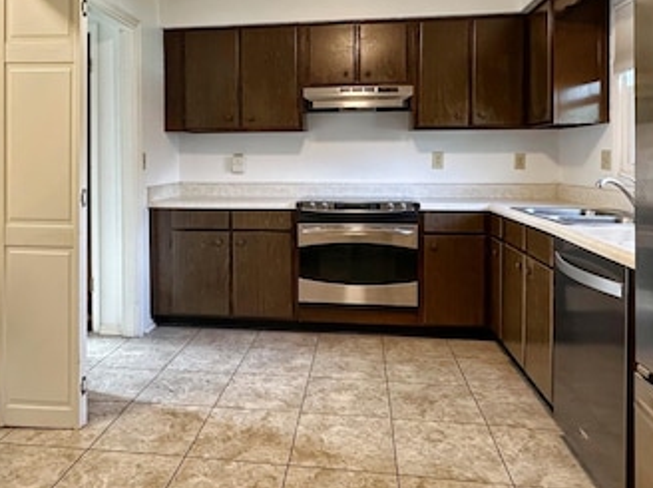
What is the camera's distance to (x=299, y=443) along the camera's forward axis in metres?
2.37

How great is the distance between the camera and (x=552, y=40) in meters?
3.16

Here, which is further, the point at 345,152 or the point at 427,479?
the point at 345,152

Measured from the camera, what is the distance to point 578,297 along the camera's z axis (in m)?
2.18

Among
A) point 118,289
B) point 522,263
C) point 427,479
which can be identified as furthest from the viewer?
point 118,289

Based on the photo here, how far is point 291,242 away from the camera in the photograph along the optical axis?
12.2 ft

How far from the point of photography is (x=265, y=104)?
380cm

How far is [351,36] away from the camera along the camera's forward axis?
3700 millimetres

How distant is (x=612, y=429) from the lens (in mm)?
1953

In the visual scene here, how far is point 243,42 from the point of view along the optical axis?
12.3ft

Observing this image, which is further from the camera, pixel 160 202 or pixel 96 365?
pixel 160 202

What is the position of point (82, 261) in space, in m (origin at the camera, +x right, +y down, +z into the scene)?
(-1.10, 0.07, 2.33)

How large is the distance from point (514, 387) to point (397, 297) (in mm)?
934

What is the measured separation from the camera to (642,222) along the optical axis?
4.23 ft

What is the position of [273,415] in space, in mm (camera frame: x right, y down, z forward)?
(-262, 780, 2605)

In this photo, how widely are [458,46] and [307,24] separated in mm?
1079

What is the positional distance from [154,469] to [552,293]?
1816mm

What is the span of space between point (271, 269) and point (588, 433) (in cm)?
214

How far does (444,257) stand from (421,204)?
402 millimetres

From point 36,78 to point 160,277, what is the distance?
1.89 m

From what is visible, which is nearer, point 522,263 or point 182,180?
point 522,263

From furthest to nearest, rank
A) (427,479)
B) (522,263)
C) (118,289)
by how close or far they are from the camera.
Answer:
(118,289) > (522,263) > (427,479)

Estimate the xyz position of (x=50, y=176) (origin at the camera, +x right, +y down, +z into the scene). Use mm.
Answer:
(-1227, -306, 2240)
